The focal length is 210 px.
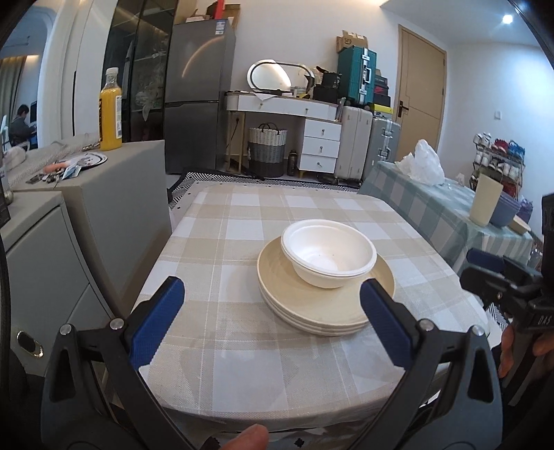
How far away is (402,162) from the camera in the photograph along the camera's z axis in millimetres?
892

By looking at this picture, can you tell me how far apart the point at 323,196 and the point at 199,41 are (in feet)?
7.055

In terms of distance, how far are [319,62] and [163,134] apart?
81.18 inches

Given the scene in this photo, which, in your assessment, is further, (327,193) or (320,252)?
(327,193)

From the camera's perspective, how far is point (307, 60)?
6.946ft

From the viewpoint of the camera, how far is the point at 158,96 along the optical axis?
192.3 centimetres

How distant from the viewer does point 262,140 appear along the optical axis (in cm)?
213.3

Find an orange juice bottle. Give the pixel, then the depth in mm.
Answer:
[110,110], 552 mm

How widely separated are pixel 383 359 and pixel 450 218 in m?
0.524

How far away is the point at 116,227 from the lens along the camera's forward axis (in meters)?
0.451

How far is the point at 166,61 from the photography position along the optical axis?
1.689 metres

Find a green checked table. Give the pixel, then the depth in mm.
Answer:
(450,215), 506 mm

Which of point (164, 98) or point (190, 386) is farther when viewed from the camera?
point (164, 98)

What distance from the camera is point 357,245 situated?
384 millimetres

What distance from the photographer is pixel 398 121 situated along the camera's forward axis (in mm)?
2426

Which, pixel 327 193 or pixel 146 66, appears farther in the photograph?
pixel 146 66

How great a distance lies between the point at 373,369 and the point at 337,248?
247 mm

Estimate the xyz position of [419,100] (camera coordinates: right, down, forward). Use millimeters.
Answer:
(2208, -1700, 2263)

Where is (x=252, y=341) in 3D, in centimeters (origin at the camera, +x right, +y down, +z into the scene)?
(-2.9, 18.3, 26.4)

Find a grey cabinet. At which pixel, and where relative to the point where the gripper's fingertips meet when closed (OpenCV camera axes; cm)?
(103,207), offset (-40.5, -5.1, 26.2)
